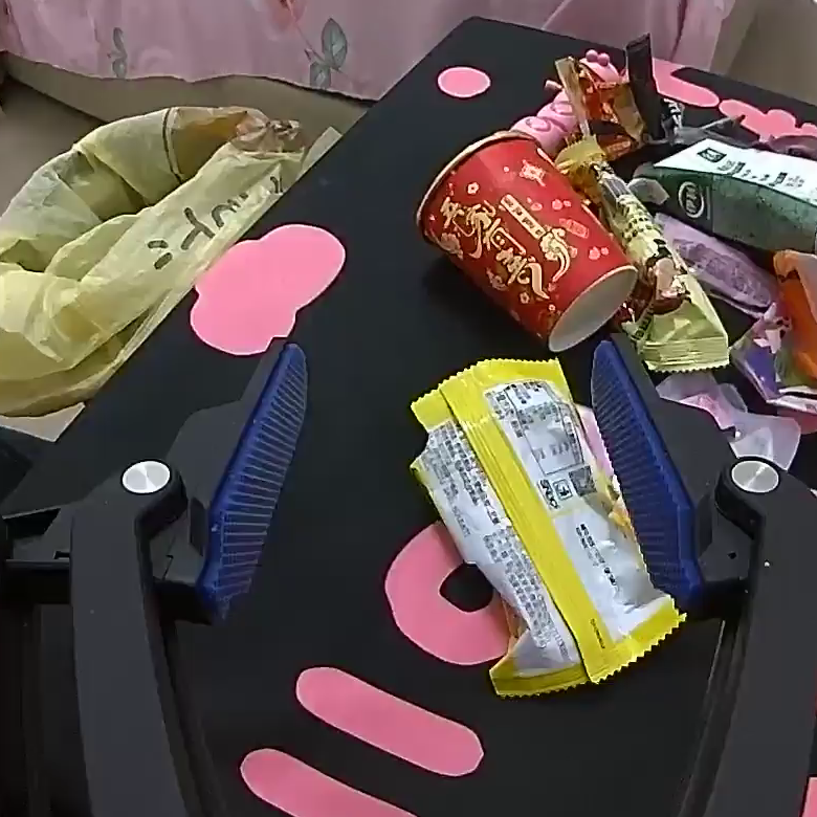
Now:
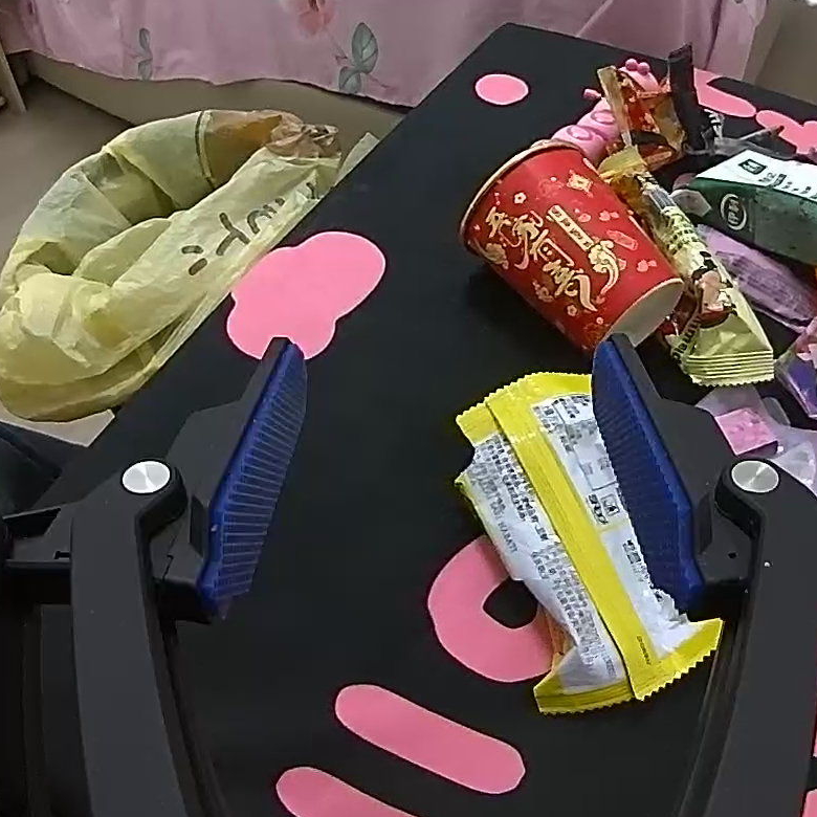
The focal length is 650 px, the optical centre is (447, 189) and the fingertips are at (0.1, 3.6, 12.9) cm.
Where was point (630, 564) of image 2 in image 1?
[583, 548]
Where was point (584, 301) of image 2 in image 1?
[537, 288]
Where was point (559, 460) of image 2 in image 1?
[511, 445]
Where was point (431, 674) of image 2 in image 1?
[390, 657]
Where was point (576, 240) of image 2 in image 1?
[528, 229]
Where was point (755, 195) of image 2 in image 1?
[712, 183]
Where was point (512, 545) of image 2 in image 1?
[466, 529]
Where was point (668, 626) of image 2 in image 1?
[623, 610]
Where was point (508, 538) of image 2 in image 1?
[462, 523]
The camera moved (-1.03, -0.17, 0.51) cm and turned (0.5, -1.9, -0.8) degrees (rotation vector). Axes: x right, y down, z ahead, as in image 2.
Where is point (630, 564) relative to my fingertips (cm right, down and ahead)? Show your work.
In image 1: (583, 548)
Lens distortion: too large to triangulate
Depth: about 17.9 cm
Right of the camera: about 5.9 cm
Down from the camera: about 12.2 cm
Offset = (right, down, depth) - fingertips = (5.9, 12.2, 17.9) - (0.1, 3.6, 12.9) = (5.8, 8.6, 5.0) cm
Would the fingertips close on that exact spot? no
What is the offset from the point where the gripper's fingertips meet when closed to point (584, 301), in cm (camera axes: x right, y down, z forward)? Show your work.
In image 1: (537, 288)
Lens distortion: too large to triangulate
Depth: about 25.1 cm
Right of the camera: about 5.5 cm
Down from the camera: about 4.4 cm
Offset = (right, down, depth) - fingertips = (5.5, 4.4, 25.1) - (0.1, 3.6, 12.9) = (5.4, 0.8, 12.2) cm
Would the fingertips close on that exact spot? no
